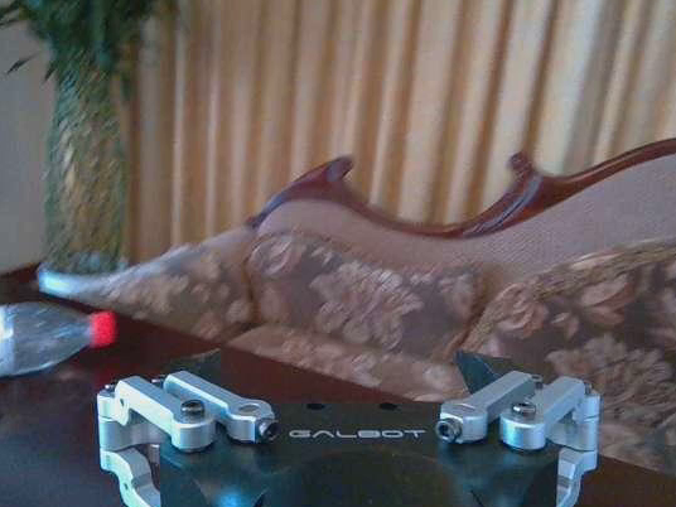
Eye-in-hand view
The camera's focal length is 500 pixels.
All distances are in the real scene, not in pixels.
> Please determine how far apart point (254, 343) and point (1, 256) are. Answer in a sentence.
The real-world distance between point (254, 343) and point (1, 256) is approximately 184.8 cm.
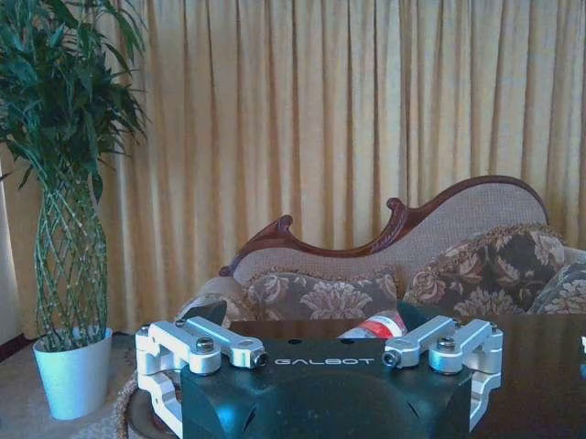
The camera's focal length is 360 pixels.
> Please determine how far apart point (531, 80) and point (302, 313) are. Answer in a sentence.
The real-world distance between point (531, 80) and point (302, 313) is approximately 214.6 cm.
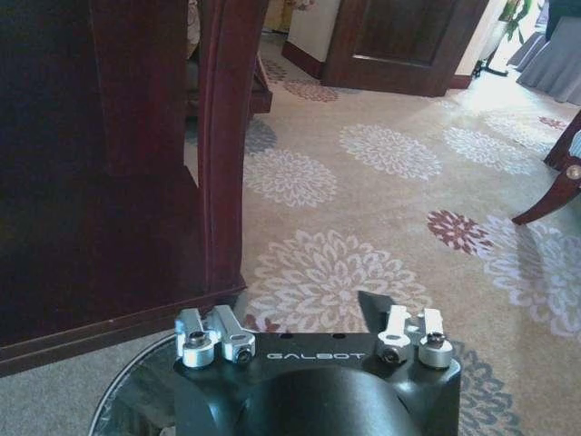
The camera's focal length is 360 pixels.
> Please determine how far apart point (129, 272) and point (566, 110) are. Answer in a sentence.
The real-world distance between point (129, 272) and point (566, 110) is approximately 325.4 cm.
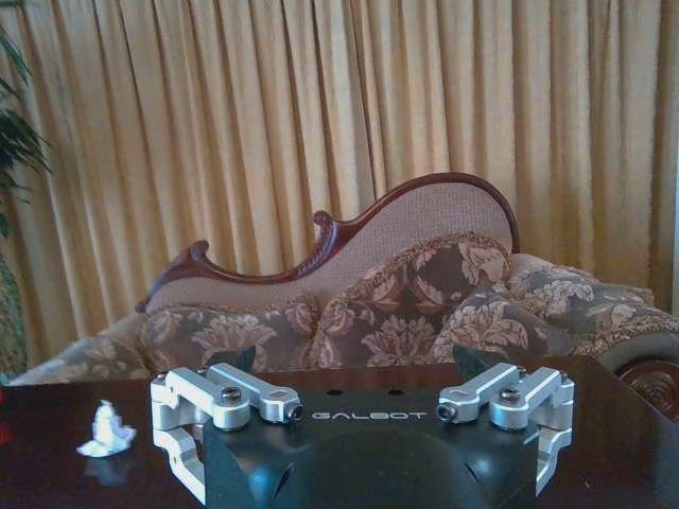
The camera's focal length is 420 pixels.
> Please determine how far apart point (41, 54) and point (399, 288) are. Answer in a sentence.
The real-world distance between point (41, 54) and point (399, 288) is approximately 233.1 cm.
